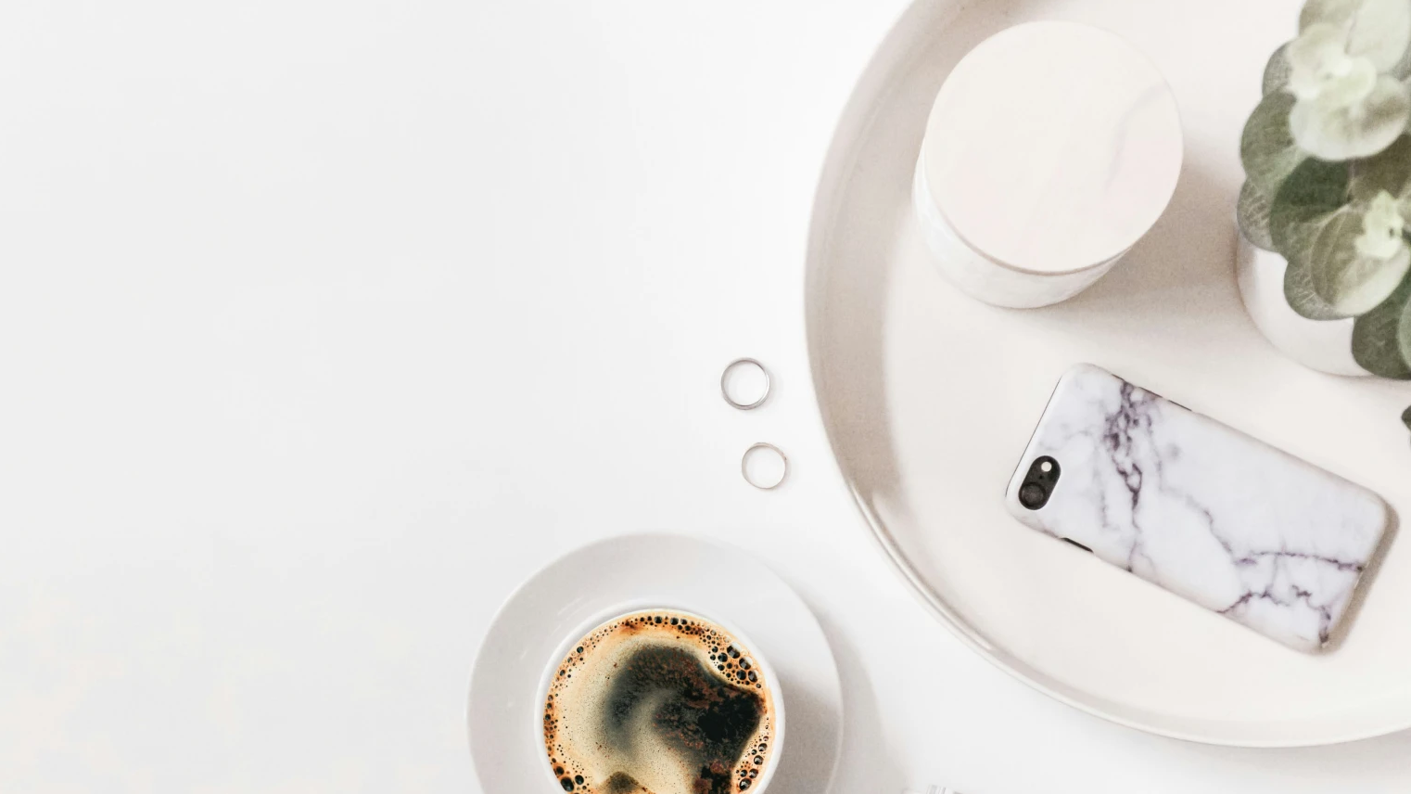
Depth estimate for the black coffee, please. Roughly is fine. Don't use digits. sixty-eight centimetres
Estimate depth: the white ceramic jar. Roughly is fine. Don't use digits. sixty centimetres
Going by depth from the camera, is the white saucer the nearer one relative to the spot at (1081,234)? nope
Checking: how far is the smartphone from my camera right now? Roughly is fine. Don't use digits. sixty-four centimetres
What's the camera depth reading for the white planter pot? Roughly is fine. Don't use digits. sixty-one centimetres
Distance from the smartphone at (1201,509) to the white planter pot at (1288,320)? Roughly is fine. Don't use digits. seven centimetres
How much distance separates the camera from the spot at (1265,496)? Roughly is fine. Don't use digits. sixty-four centimetres
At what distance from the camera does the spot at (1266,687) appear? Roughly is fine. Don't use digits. sixty-four centimetres
